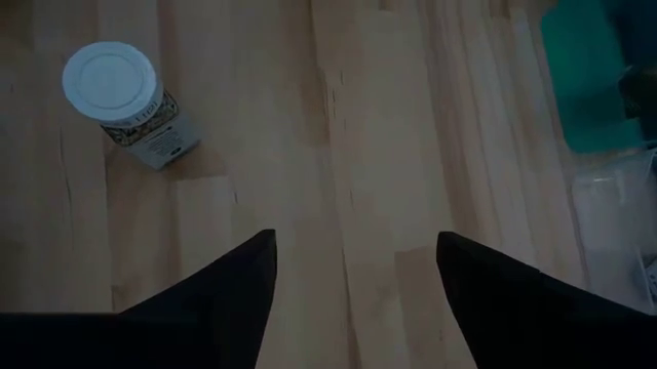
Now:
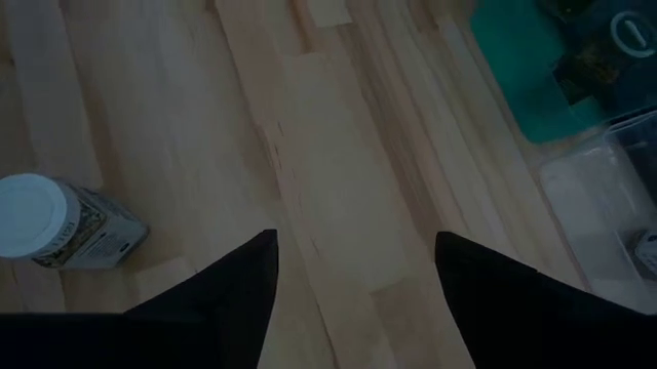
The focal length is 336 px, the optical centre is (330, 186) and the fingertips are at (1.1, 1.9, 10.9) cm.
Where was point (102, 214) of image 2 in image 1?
[175, 106]
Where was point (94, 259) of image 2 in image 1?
[151, 153]
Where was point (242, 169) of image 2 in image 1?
[297, 107]
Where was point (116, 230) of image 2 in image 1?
[179, 128]
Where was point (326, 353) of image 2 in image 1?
[342, 299]
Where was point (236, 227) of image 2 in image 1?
[281, 160]
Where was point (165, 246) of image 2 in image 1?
[211, 161]
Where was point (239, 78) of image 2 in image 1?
[312, 17]
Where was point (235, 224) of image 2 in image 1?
[280, 158]
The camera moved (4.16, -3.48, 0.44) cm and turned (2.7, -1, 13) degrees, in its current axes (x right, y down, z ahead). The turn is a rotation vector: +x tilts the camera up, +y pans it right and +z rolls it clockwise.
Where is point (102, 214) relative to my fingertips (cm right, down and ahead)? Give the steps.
Same point in image 1: (175, 106)
Lens distortion: small
With the camera's turn undone = (175, 106) rotated by (-2.7, 1, -13) degrees = (171, 159)
Disparity in x = 171 - 102 = 69 px
Pixels from centre = 171 - 330 = -159 px
Depth = (focal length · move right - pixels from centre · move ahead) / disparity = (336 · 4.16 - (-159) · 0.44) / 69 = (1397.76 - (-69.96)) / 69 = 1467.72 / 69 = 21.3 cm
Right of the camera = (x - centre x) · depth / focal length = (102 - 330) · 21.3 / 336 = -14.5 cm
Down from the camera = (y - centre y) · depth / focal length = (214 - 186) · 21.3 / 336 = 1.8 cm
Offset = (right, down, depth) - fingertips = (-14.5, 1.8, 21.3) - (1.1, 1.9, 10.9) = (-15.6, -0.1, 10.4) cm
Between the fingers? no
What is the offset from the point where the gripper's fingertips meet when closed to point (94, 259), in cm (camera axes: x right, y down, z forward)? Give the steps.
Same point in image 1: (151, 153)
Lens distortion: small
With the camera's turn undone = (151, 153) rotated by (-2.7, 1, -13) degrees = (158, 209)
Disparity in x = 158 - 94 = 64 px
Pixels from centre = 158 - 330 = -172 px
Depth = (focal length · move right - pixels from centre · move ahead) / disparity = (336 · 4.16 - (-172) · 0.44) / 64 = (1397.76 - (-75.68)) / 64 = 1473.44 / 64 = 23.0 cm
Right of the camera ≈ -16.3 cm
Down from the camera ≈ 5.1 cm
Offset = (right, down, depth) - fingertips = (-16.3, 5.1, 23.0) - (1.1, 1.9, 10.9) = (-17.4, 3.2, 12.1) cm
Between the fingers? no
